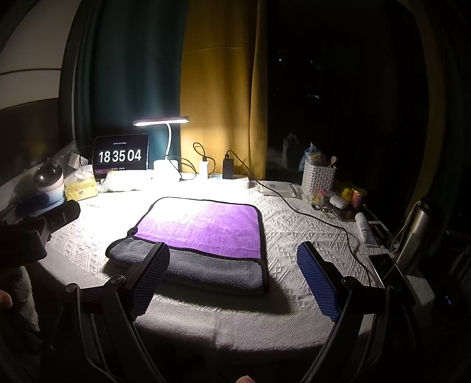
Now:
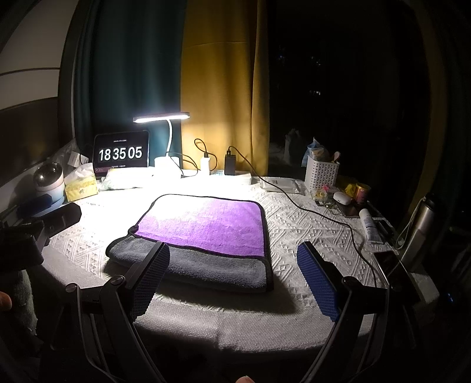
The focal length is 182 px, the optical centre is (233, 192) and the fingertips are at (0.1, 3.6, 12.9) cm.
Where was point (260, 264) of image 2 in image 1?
[256, 266]
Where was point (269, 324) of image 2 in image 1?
[264, 324]
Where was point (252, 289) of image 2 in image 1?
[249, 290]
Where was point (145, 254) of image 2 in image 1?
[144, 255]
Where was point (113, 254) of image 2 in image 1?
[113, 255]
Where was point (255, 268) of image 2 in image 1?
[251, 270]
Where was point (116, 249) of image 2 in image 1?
[116, 251]
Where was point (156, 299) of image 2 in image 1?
[155, 299]
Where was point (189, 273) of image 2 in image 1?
[187, 274]
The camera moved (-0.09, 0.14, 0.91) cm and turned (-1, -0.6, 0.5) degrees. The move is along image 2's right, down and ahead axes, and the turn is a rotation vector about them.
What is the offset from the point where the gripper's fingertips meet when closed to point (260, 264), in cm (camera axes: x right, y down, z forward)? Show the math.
In image 1: (256, 266)
Lens distortion: small
Corrected for the turn = (256, 266) rotated by (1, 0.6, -0.5) degrees = (258, 262)
Shift in x = 258 − 260 = -2 px, too small to triangulate
Estimated depth ≈ 28.6 cm
Right of the camera ≈ 4.6 cm
Down from the camera ≈ 12.2 cm
Offset = (right, down, depth) − fingertips = (4.6, 12.2, 28.6) − (0.1, 3.6, 12.9) = (4.5, 8.6, 15.7) cm
Between the fingers? no
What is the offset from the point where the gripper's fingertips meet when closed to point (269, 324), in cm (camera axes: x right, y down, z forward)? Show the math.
In image 1: (264, 324)
Lens distortion: too large to triangulate
Estimated depth ≈ 19.9 cm
Right of the camera ≈ 5.0 cm
Down from the camera ≈ 18.3 cm
Offset = (right, down, depth) − fingertips = (5.0, 18.3, 19.9) − (0.1, 3.6, 12.9) = (4.9, 14.7, 7.0) cm
Between the fingers? no
